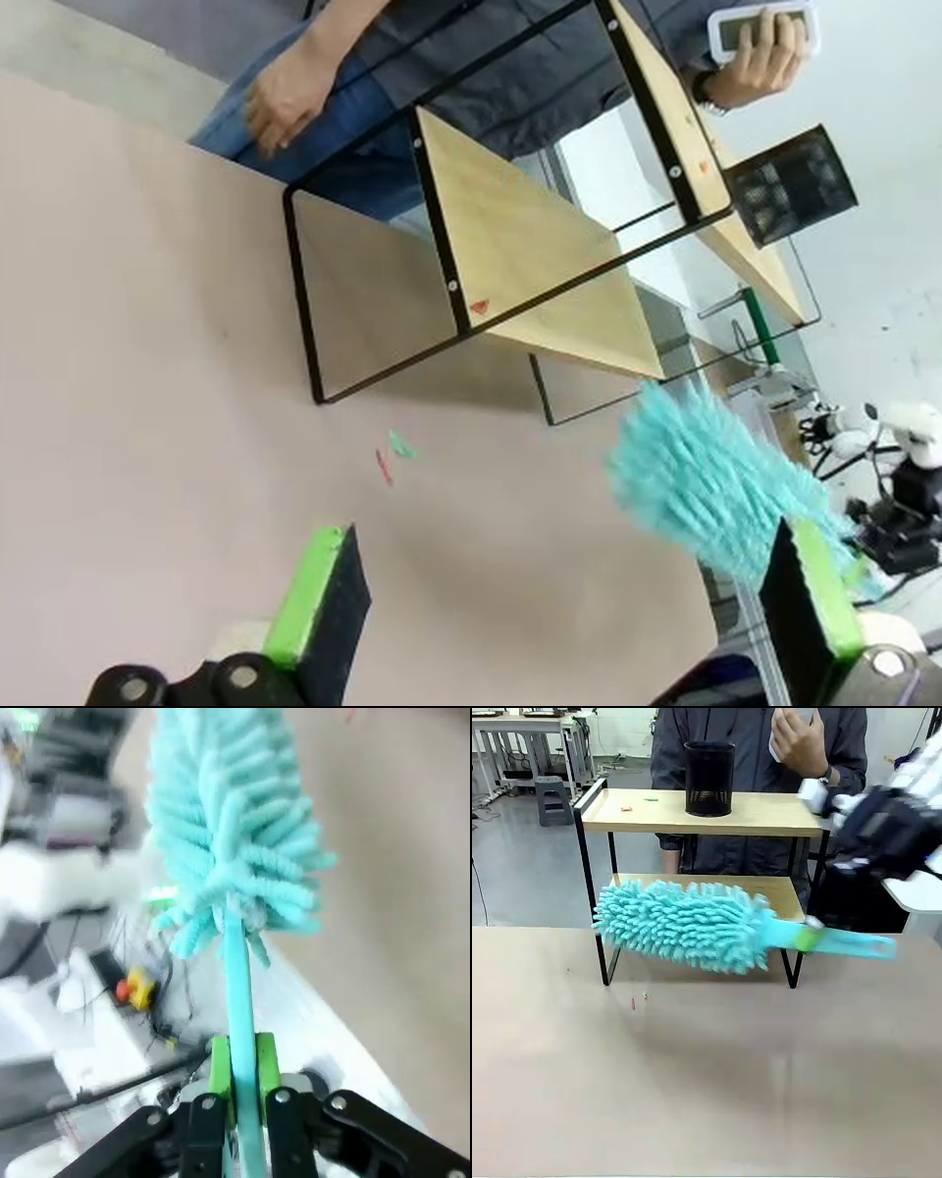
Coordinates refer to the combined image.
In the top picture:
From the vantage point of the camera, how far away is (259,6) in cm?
225.0

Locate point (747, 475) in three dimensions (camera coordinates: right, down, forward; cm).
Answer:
(19.8, 8.9, 49.4)

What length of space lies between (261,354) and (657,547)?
29.27 inches

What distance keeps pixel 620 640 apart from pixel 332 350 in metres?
0.527

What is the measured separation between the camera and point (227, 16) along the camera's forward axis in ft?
6.835

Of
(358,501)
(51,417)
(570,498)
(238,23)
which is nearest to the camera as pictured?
(51,417)

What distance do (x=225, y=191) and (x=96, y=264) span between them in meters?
0.174

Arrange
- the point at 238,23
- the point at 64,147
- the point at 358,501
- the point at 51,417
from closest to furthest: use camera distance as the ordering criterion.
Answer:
the point at 51,417 → the point at 64,147 → the point at 358,501 → the point at 238,23

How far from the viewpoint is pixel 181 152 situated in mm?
597

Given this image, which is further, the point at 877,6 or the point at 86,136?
the point at 877,6

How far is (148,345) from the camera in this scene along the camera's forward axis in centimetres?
49.5

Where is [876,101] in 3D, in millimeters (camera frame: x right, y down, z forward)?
(1963, -1247, 3044)

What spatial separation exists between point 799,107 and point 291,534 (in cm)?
325.7

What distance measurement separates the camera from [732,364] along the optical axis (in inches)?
97.05

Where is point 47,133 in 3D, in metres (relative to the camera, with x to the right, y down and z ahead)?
(-0.327, -0.165, 0.479)

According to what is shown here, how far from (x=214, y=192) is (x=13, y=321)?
247 millimetres

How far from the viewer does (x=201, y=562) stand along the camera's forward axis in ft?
1.500

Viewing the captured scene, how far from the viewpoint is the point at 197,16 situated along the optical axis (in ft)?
6.447

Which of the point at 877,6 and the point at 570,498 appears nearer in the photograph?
the point at 570,498

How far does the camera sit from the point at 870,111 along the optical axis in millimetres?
3107

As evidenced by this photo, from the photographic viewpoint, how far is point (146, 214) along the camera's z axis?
1.768 ft

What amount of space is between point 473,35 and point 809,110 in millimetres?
2918
